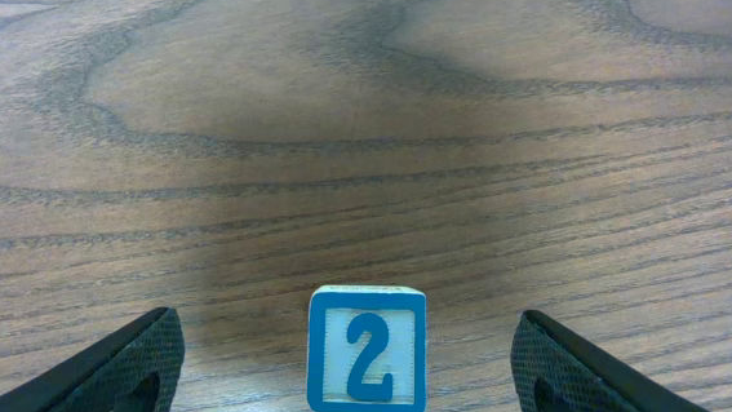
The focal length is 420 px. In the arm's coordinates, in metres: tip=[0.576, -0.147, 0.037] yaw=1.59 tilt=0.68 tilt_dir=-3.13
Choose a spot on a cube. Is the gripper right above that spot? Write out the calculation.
Cube: at (368, 318)
Going straight down, the gripper lands at: (340, 326)
Error right in the picture ~ 0.007 m
Error up in the picture ~ 0.002 m
Picture right, in the arm's axes = (cos(yaw), sin(yaw)) = (cos(1.59), sin(1.59)) = (-0.019, 1.000)
Picture up, in the arm's axes = (-sin(yaw), cos(yaw)) = (-1.000, -0.019)
Move = error right * picture right + error up * picture up = 0.007 * (-0.019, 1.000) + 0.002 * (-1.000, -0.019) = (-0.002, 0.007) m
New position = tip + move = (0.576, -0.147) + (-0.002, 0.007) = (0.574, -0.140) m
Distance to move = sqrt((-0.002)**2 + 0.007**2) = 0.007 m
Lined up (within 0.02 m)? 0.007 < 0.02, so yes
